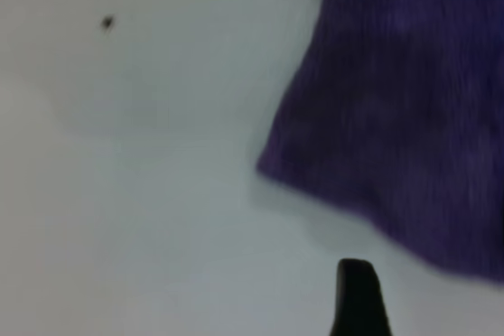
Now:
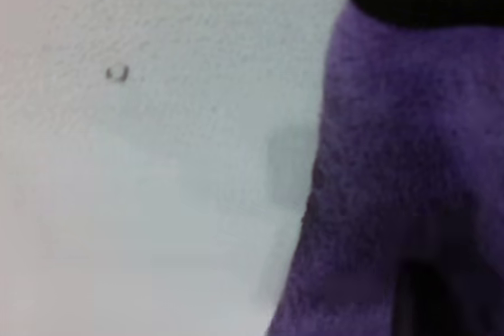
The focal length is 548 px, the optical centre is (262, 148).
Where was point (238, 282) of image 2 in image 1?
[268, 194]
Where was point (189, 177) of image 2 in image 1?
[251, 100]
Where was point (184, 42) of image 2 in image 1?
out of view
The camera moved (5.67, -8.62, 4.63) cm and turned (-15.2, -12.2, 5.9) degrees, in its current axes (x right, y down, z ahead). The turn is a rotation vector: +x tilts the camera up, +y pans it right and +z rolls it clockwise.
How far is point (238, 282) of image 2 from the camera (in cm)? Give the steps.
Same point in image 1: (268, 194)
Lens distortion: small
Without the rotation = (268, 194) rotated by (15.2, 12.2, -5.9) degrees = (385, 39)
Disparity in y = 39 − 282 = -243 px
Pixels from centre = 39 − 148 = -109 px
Depth = (focal length × move down − pixels from centre × move ahead) / disparity = (548 × (-8.62) − (-109) × 4.63) / (-243) = (-4723.76 − (-504.67)) / (-243) = -4219.09 / (-243) = 17.4 cm
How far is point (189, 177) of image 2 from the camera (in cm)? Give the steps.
Same point in image 1: (251, 100)
Lens distortion: small
Without the rotation = (251, 100) rotated by (15.2, 12.2, -5.9) degrees = (359, -61)
Disparity in y = -61 − 177 = -238 px
Pixels from centre = -61 − 148 = -209 px
Depth = (focal length × move down − pixels from centre × move ahead) / disparity = (548 × (-8.62) − (-209) × 4.63) / (-238) = (-4723.76 − (-967.67)) / (-238) = -3756.09 / (-238) = 15.8 cm
